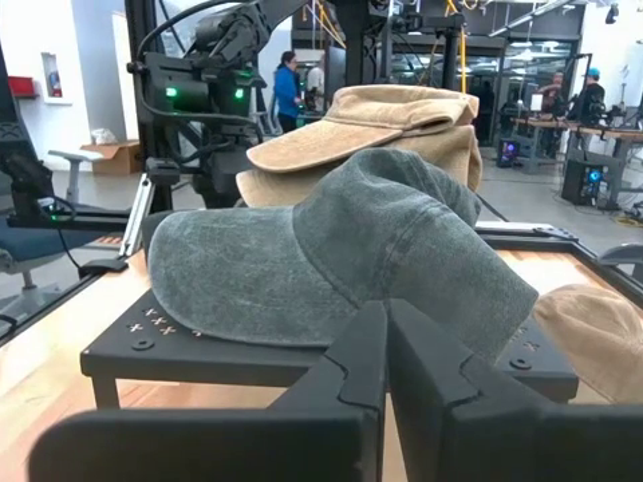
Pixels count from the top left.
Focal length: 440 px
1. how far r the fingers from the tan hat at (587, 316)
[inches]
It measures 14.1 in.
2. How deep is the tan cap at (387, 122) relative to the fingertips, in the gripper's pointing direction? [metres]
Still 0.237 m.
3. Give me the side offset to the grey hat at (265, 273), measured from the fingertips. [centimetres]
I'd say 5.1 cm left.
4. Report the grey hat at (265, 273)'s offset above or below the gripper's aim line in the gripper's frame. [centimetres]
Move 3.3 cm down.
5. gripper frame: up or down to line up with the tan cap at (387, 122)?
For pointing at the tan cap at (387, 122), the required vertical shift in gripper coordinates is up.
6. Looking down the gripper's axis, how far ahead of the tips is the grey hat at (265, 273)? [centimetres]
9.9 cm or so.
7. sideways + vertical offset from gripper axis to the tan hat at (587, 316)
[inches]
It's 8.2 in right and 5.8 in down in the gripper's frame.
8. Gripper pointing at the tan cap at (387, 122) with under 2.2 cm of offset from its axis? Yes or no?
No
